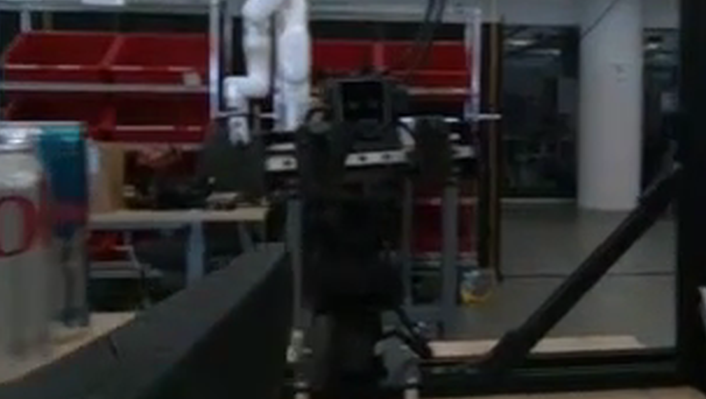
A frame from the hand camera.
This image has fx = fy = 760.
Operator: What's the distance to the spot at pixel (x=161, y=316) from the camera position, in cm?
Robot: It's 8.4 centimeters away.
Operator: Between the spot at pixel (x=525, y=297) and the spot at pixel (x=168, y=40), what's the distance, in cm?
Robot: Estimated: 233.1 centimeters.
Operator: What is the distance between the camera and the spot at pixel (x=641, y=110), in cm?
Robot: Approximately 514.5 centimeters.
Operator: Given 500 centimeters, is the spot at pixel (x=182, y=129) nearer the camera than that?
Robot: Yes.
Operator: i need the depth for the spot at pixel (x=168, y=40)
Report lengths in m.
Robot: 4.200 meters or so.
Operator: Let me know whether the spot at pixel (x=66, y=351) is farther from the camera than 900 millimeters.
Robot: No.
